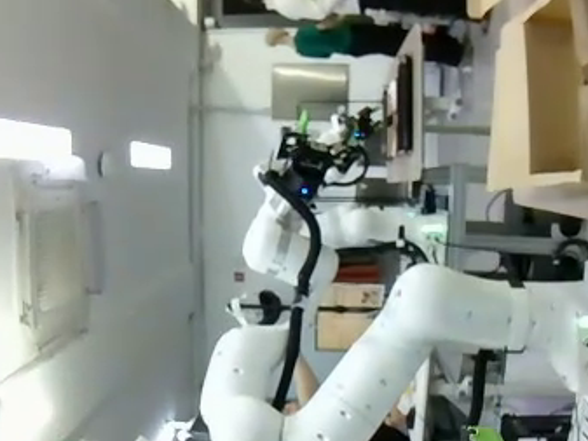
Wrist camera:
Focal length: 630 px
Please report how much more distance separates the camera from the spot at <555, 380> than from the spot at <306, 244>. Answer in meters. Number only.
1.20
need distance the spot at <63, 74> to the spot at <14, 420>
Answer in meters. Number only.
1.91
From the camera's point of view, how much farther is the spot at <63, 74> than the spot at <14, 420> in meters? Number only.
0.67
